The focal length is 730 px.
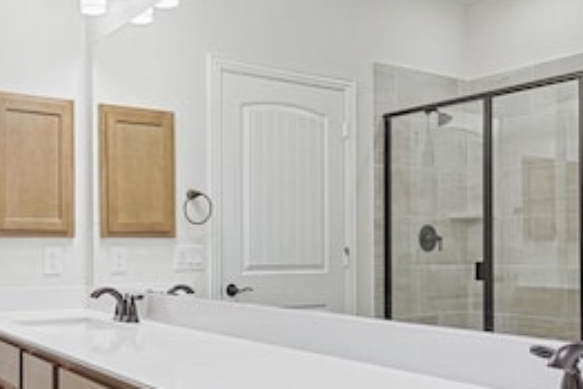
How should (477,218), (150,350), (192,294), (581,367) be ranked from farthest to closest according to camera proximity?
(192,294) > (150,350) > (477,218) > (581,367)

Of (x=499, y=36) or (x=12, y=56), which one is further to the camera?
(x=12, y=56)

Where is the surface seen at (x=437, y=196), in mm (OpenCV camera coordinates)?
(303, 9, 1640)

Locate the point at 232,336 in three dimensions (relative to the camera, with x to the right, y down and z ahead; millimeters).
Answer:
(-183, 433, 2176)

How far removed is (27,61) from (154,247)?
967mm

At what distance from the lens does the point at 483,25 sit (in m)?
1.55

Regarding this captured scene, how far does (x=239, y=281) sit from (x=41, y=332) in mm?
642

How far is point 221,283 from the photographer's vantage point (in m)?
2.28

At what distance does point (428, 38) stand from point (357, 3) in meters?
0.27

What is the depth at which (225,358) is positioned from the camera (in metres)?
1.75

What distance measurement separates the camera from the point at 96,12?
2.80 metres

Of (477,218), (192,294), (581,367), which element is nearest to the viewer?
(581,367)

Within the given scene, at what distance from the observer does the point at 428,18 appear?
5.49 feet

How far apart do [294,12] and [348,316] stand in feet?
2.75

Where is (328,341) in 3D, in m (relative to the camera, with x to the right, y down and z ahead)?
(0.09, 0.37, 1.86)

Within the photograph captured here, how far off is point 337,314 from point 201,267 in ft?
2.15

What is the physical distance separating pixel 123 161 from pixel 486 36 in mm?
1535

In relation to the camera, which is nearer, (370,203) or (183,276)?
(370,203)

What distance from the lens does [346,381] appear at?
149 centimetres

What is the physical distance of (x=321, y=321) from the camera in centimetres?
189

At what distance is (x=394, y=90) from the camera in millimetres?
1745

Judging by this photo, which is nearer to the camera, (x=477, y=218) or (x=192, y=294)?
(x=477, y=218)

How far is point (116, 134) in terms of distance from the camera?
2731 millimetres
